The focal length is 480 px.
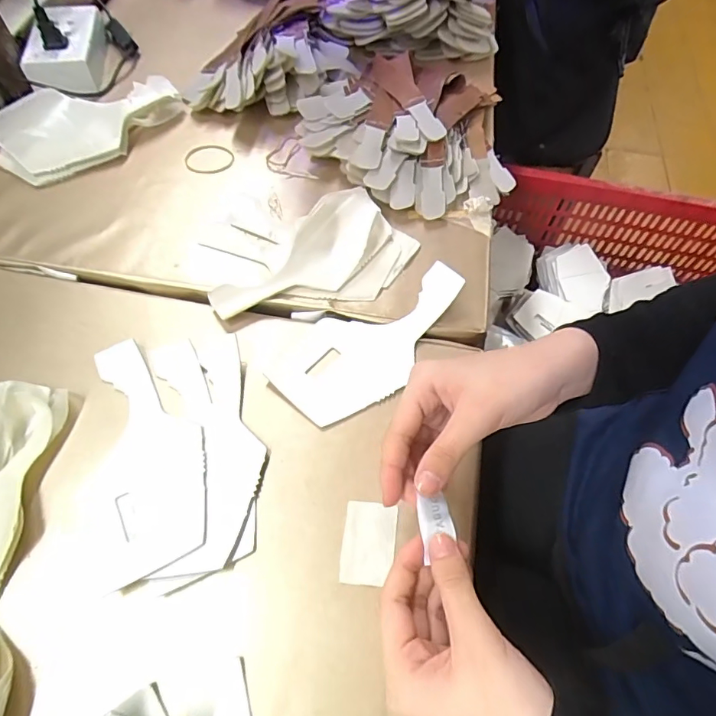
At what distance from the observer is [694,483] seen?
0.274 metres

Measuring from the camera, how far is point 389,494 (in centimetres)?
27.8

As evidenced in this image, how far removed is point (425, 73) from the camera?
566mm

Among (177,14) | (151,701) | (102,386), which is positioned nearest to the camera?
(151,701)

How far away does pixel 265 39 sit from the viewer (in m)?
0.521

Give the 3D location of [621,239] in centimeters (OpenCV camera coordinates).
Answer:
(46.0, -20.6, 82.9)

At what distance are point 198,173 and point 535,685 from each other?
50.4 cm

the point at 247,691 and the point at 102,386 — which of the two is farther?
the point at 102,386

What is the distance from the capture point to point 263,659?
0.991 ft

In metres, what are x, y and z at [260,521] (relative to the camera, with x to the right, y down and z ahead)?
(-0.070, 0.117, 0.342)

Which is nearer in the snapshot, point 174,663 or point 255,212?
point 174,663

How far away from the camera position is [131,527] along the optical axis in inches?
12.82

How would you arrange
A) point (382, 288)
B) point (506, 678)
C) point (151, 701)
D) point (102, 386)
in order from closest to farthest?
point (506, 678), point (151, 701), point (102, 386), point (382, 288)

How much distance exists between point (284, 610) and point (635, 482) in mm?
245

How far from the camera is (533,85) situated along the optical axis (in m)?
0.811

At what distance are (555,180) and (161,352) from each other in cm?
65.6

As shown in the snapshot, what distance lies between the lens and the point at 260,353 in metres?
0.405

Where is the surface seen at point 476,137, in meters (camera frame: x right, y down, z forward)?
(0.129, -0.239, 0.515)

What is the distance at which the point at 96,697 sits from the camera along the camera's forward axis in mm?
289

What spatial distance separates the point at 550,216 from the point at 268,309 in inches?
23.62

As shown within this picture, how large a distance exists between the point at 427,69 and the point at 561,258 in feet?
1.319

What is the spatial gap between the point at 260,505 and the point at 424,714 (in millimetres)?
173

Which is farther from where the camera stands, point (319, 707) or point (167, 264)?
point (167, 264)
